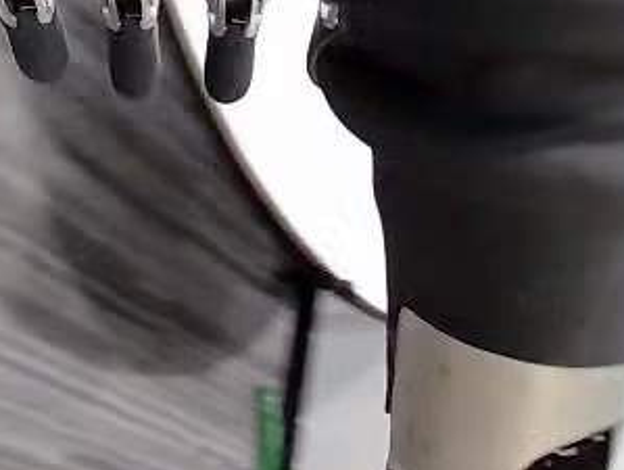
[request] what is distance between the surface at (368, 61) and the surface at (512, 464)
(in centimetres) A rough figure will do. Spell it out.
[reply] Six centimetres.
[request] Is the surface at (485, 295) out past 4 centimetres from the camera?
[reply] Yes.
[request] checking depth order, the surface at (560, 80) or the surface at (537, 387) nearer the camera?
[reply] The surface at (560, 80).
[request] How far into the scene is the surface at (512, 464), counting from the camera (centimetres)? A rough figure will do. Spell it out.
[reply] Nine centimetres.
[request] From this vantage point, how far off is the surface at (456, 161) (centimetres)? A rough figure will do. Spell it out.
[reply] Seven centimetres.
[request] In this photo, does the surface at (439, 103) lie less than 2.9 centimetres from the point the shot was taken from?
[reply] No.
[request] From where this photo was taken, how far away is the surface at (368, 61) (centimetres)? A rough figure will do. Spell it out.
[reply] Seven centimetres.
